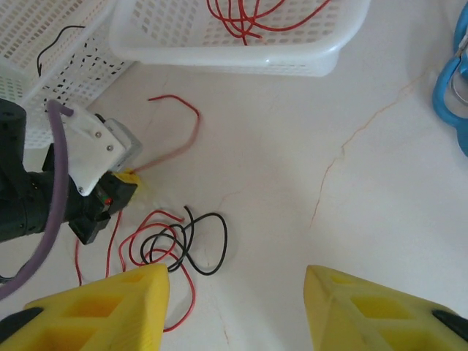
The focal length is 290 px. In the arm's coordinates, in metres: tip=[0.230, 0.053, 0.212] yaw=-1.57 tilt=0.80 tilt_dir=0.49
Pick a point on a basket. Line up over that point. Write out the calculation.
Basket: at (156, 32)
Spot straight below the gripper: (328, 253)
Gap right in the image ≈ -0.173 m
Gap up in the image ≈ 0.257 m
Image right, in the arm's axes = (cos(yaw), sin(yaw)) = (cos(-1.57), sin(-1.57)) = (0.001, -1.000)
Image up, in the arm's axes = (-sin(yaw), cos(yaw)) = (1.000, 0.001)
Move = gap right × image right + gap up × image up = -0.173 × (0.001, -1.000) + 0.257 × (1.000, 0.001) = (0.257, 0.173) m
Goal = tip + move = (0.230, 0.053) + (0.257, 0.173) = (0.487, 0.226) m
Distance to move = √(0.257² + 0.173²) = 0.310 m
Lined up to begin with (within 0.02 m)? 0.310 ≥ 0.02, so no
